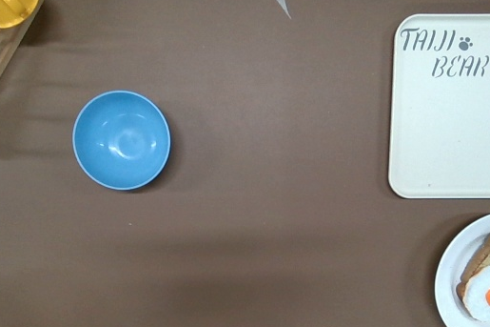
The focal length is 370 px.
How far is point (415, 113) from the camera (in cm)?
54.7
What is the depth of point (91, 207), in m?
0.567
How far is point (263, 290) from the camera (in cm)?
57.8
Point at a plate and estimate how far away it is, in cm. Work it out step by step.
Location: (462, 99)
Endpoints: (460, 14), (460, 197)
Size in the image = 197 - 14 = 183 px
Physical size ≈ 26.8 cm
Distance from the camera = focal length × physical size / size in the image = 370 × 26.8 / 183 = 54.2 cm
